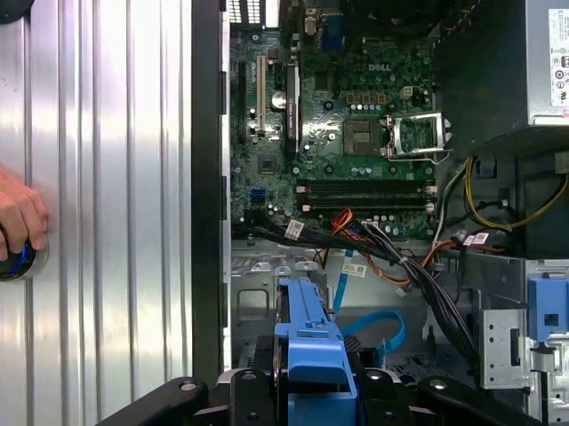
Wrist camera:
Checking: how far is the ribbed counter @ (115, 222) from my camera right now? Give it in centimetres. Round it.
42

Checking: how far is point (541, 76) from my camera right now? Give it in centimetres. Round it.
28

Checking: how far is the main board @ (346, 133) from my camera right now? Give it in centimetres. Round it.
41

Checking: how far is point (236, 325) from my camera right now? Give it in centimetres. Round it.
42

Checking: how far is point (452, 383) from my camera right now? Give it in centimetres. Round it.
11

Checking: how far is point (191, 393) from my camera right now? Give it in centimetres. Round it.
10

